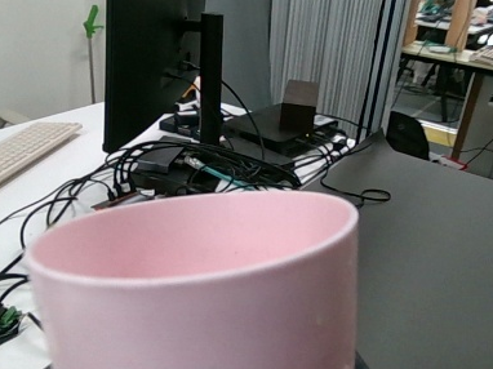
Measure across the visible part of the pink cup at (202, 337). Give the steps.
Real size ≈ 6.1 cm
Endpoints: (47, 337), (355, 337)
Size in pixels = 355 − 47 = 308 px
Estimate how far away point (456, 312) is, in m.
0.72
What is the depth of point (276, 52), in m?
2.67
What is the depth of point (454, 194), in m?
1.08
